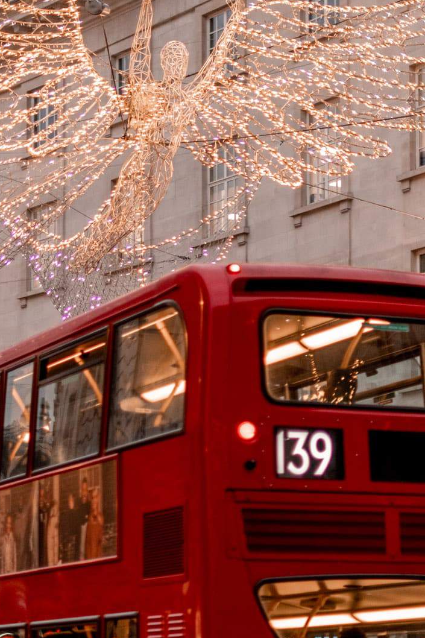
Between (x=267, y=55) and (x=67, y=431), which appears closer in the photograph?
(x=67, y=431)

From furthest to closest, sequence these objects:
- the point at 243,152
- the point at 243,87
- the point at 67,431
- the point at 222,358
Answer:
the point at 243,152 → the point at 243,87 → the point at 67,431 → the point at 222,358

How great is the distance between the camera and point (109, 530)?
38.5 feet

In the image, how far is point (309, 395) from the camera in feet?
36.0

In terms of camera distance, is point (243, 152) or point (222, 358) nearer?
point (222, 358)

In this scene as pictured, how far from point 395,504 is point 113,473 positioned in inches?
71.7

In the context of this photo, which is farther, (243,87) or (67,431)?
(243,87)

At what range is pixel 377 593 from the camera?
10.8m

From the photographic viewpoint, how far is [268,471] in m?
10.7

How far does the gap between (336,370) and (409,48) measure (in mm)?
22783

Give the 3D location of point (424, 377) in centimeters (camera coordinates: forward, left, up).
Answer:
(1133, -124, -34)

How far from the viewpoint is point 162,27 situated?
1646 inches

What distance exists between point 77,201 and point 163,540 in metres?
31.7

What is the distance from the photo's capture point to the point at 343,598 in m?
10.7

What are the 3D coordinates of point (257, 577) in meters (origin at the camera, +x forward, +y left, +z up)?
(10.54, -0.24, -1.41)

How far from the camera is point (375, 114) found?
1333 inches

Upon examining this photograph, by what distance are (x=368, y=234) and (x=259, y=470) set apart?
25.0 metres

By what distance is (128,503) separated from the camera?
11.5 metres

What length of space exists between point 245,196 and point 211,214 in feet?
4.24

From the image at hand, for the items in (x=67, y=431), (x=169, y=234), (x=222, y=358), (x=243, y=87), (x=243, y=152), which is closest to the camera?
(x=222, y=358)

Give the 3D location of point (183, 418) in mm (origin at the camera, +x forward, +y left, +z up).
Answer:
(10814, 162, -554)

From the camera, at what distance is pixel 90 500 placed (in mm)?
12095

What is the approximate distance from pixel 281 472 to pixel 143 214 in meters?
12.1
